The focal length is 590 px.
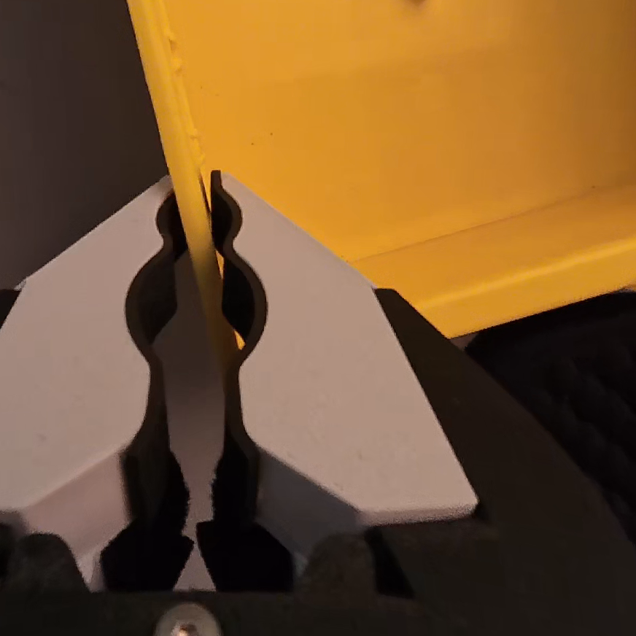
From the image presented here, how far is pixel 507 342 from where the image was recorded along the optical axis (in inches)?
10.07

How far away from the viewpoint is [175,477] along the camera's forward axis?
9.39 inches

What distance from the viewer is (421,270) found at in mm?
215

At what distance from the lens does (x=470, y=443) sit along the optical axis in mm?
79

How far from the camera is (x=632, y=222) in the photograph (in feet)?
0.728

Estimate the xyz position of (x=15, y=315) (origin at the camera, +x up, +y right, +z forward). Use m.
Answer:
(0.001, -0.047, 0.084)

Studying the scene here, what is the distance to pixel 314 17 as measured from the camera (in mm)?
200

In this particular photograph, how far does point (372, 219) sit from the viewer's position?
229 millimetres

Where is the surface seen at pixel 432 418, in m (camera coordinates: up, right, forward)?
(-0.012, 0.013, 0.081)

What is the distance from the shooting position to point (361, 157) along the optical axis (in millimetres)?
220

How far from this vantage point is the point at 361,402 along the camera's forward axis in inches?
3.19
